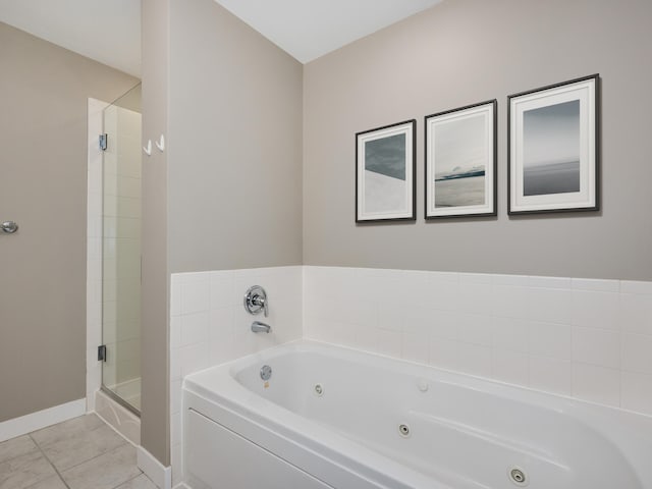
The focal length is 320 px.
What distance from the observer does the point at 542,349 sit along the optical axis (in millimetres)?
1478

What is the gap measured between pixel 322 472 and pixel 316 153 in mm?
1885

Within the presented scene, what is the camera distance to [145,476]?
1634 millimetres

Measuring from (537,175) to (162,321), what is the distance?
1.91 meters

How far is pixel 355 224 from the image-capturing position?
2.11 m

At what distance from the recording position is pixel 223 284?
1793mm

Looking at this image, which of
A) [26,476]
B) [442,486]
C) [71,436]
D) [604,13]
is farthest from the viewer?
[71,436]

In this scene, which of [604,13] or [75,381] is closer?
[604,13]

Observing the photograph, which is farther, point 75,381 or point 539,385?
point 75,381

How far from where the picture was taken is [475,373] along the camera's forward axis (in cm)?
164

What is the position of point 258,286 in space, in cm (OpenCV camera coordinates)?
(-42, 26, 198)

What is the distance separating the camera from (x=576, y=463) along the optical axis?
125cm

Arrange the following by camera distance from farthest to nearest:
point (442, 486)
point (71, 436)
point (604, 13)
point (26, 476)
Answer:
1. point (71, 436)
2. point (26, 476)
3. point (604, 13)
4. point (442, 486)

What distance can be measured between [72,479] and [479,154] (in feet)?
8.58

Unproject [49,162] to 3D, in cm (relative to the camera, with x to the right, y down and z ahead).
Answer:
(-182, -54, 212)

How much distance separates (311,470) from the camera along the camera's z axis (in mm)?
1050

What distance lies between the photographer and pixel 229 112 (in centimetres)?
185

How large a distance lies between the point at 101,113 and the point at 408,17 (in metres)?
2.21

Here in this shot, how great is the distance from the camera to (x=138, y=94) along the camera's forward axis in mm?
2121

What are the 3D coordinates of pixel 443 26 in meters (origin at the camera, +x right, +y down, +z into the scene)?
(0.64, -1.18, 1.75)

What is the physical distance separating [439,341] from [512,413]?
446 millimetres

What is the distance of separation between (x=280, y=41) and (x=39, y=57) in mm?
1565

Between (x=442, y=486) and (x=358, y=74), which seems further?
(x=358, y=74)
